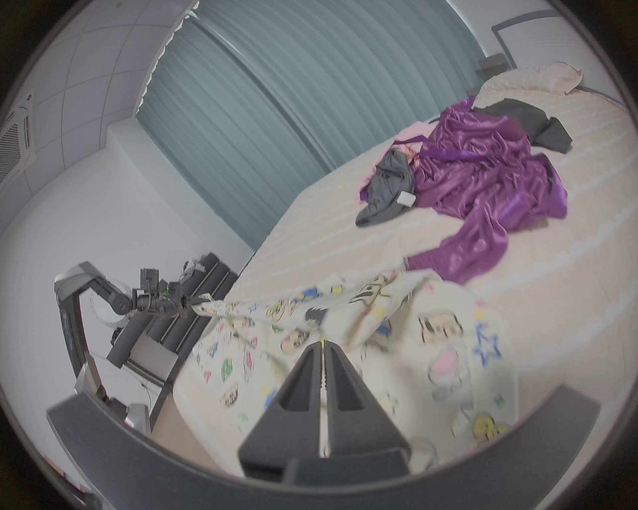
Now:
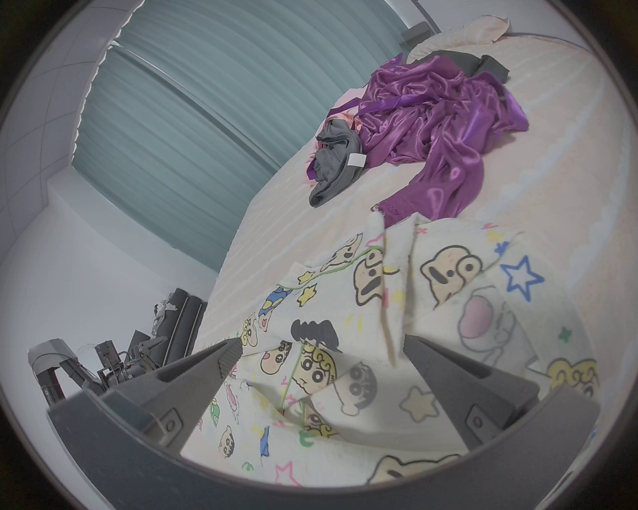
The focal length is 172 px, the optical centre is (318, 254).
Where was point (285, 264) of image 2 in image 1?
[321, 271]
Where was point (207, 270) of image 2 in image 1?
[244, 245]
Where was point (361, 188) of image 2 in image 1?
[403, 225]
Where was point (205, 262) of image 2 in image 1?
[244, 238]
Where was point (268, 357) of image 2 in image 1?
[288, 340]
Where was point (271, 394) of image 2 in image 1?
[283, 368]
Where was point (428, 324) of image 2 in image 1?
[411, 354]
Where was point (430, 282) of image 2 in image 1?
[422, 327]
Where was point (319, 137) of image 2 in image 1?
[378, 166]
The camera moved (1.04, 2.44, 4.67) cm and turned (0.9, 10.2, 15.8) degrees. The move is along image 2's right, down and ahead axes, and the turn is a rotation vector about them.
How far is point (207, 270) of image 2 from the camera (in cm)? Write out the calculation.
Same point in image 1: (244, 245)
Lens distortion: too large to triangulate
Estimated depth ≈ 207.2 cm
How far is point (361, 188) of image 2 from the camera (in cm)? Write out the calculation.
Same point in image 1: (403, 225)
Lens distortion: small
Corrected for the turn = (403, 225) rotated by (-0.9, -10.2, -15.8) degrees = (358, 213)
Disparity in y = 213 − 188 = 25 px
Pixels from centre = 213 − 254 = -41 px
Depth = (focal length × move down − pixels from centre × move ahead) ÷ disparity = (172 × 2.44 − (-41) × 4.67) ÷ 25 = (419.68 − (-191.47)) ÷ 25 = 611.15 ÷ 25 = 24.4 cm
